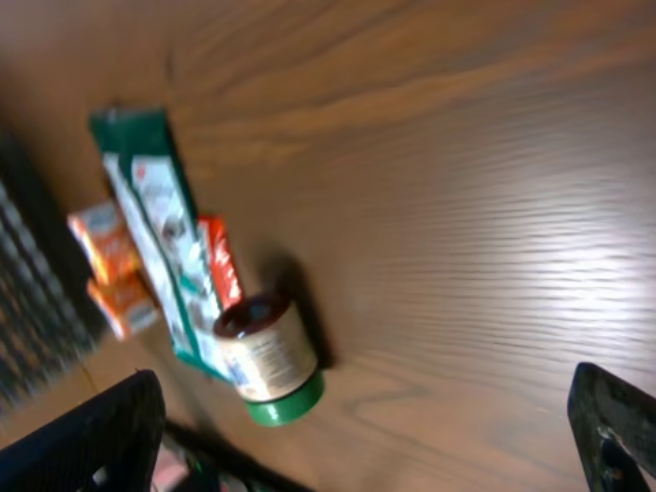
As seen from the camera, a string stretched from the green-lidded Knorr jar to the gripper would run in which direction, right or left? right
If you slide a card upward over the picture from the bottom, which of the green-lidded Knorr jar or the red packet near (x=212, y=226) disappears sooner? the green-lidded Knorr jar
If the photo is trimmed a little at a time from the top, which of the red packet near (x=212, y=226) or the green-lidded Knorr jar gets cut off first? the red packet
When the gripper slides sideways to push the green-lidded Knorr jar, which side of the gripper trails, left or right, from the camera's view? right
